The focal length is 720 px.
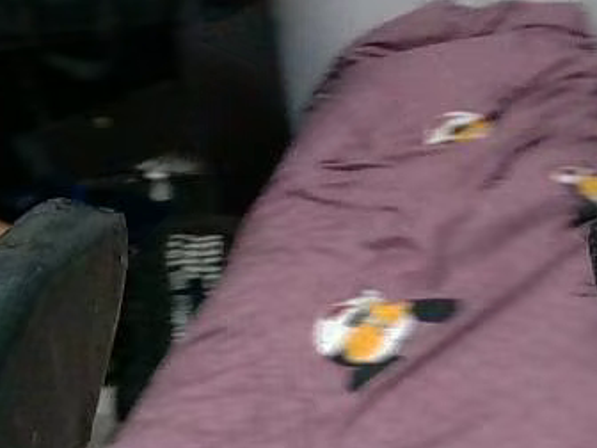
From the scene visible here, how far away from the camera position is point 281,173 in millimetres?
1011

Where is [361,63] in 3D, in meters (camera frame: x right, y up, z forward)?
(0.106, 0.268, 1.195)

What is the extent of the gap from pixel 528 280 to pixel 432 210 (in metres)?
0.159

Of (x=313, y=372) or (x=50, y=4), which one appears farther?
(x=50, y=4)

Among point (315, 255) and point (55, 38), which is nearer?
point (315, 255)

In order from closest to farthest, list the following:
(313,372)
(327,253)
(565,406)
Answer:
(565,406) → (313,372) → (327,253)

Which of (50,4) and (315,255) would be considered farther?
(50,4)

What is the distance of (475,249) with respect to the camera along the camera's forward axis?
29.36 inches

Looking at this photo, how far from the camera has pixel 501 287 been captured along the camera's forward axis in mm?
687

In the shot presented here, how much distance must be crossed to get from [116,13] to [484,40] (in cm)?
57.1

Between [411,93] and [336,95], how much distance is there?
0.410ft

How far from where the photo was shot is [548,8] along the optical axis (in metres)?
1.145

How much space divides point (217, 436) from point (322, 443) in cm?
9.1

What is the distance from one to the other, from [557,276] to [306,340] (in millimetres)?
247

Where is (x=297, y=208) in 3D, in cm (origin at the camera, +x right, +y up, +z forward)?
(-0.1, 1.9, 90.6)

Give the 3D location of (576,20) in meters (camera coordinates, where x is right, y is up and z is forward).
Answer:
(0.442, 0.323, 1.123)

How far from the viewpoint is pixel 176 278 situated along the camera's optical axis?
1155 millimetres

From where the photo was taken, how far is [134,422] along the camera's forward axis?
2.146ft

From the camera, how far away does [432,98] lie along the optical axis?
106.5cm

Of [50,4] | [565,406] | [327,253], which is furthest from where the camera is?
[50,4]

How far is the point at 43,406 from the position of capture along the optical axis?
0.243ft

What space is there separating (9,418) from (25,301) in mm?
11

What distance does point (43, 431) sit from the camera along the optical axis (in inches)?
2.93
